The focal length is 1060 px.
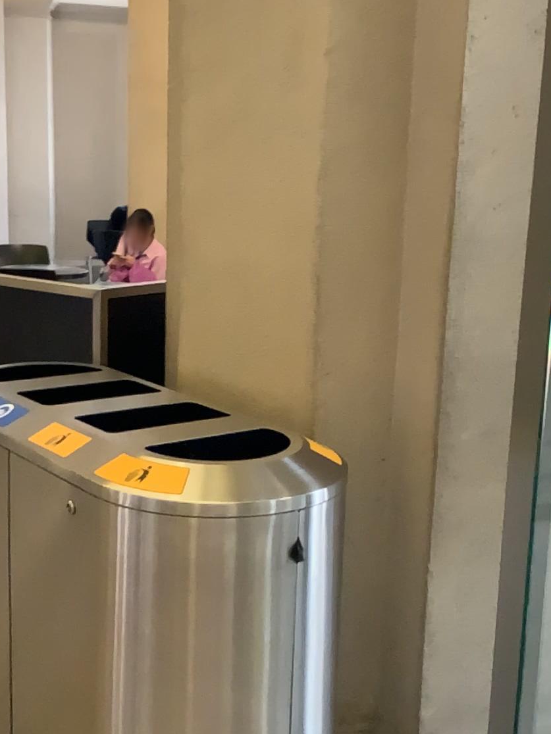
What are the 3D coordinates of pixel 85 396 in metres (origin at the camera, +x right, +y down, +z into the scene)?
(-0.43, 0.07, 2.40)

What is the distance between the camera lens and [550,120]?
1673mm

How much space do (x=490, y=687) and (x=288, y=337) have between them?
86 cm

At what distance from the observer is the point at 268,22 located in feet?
7.55

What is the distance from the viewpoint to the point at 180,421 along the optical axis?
2.28 metres

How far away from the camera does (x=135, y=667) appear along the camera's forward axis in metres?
1.84

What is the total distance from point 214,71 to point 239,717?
4.74 feet

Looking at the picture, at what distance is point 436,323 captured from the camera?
7.20 ft

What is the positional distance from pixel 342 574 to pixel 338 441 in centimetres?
33

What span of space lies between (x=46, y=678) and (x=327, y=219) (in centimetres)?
112

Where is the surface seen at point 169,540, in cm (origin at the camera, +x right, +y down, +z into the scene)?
(-18, 29, 179)

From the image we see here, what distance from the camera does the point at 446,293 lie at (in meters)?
2.16

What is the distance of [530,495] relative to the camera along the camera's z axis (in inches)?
70.3

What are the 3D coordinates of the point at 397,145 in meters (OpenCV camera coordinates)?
(0.26, -0.47, 2.23)

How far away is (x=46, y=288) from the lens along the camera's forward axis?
9.92 ft

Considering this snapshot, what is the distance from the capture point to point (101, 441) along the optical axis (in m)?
2.05
